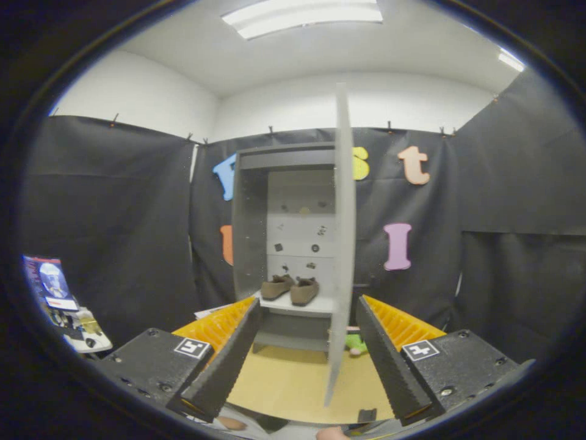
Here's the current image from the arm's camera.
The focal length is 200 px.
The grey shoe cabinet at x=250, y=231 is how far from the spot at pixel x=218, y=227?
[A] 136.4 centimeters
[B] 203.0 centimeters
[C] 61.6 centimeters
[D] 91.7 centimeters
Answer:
[C] 61.6 centimeters
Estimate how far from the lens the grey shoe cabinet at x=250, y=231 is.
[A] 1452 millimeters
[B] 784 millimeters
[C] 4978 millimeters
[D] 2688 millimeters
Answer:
[B] 784 millimeters
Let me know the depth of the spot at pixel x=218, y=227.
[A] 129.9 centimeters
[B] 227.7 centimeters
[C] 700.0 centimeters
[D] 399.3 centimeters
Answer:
[A] 129.9 centimeters
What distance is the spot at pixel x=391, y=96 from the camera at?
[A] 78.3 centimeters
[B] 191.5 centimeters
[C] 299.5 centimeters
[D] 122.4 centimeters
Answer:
[D] 122.4 centimeters
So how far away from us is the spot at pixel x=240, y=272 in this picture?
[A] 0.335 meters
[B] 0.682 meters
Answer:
[B] 0.682 meters
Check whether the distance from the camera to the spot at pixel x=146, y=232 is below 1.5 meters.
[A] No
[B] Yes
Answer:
[B] Yes
